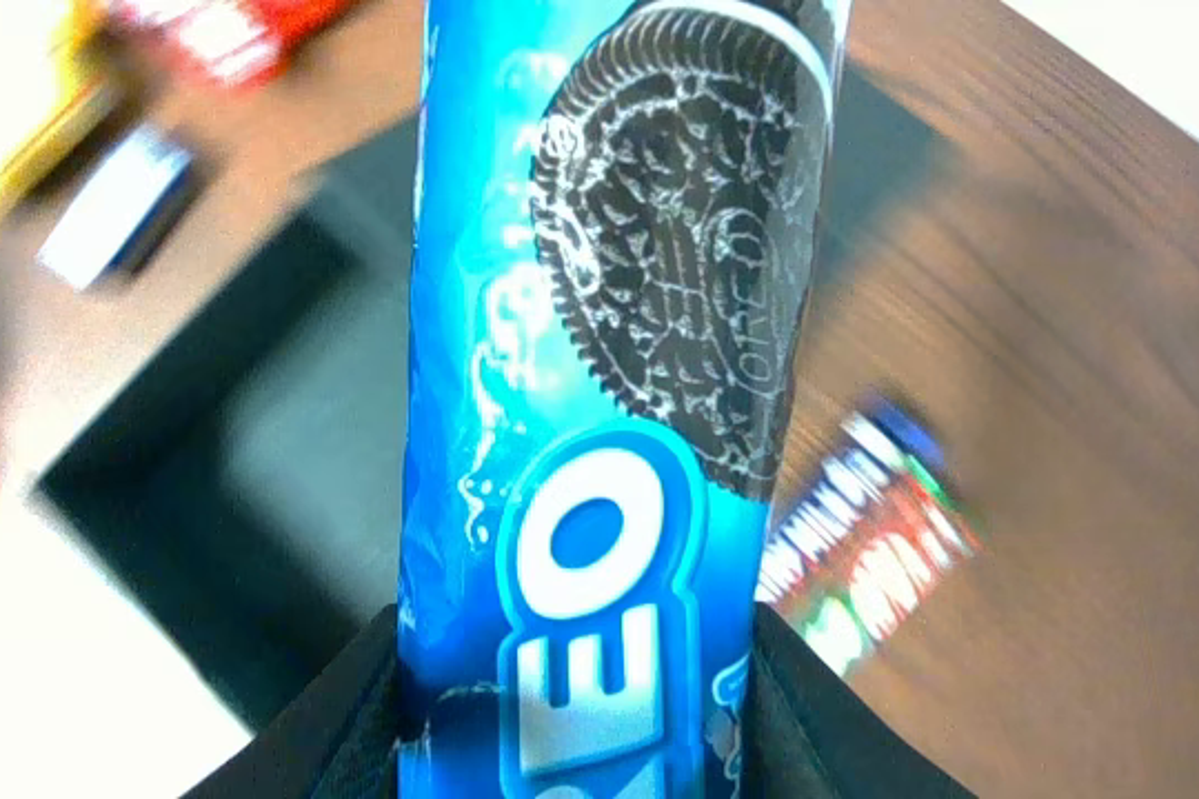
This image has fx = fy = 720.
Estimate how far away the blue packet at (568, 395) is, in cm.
7.0
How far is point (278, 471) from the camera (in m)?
0.379
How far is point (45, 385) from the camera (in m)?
0.395
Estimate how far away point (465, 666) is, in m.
0.067
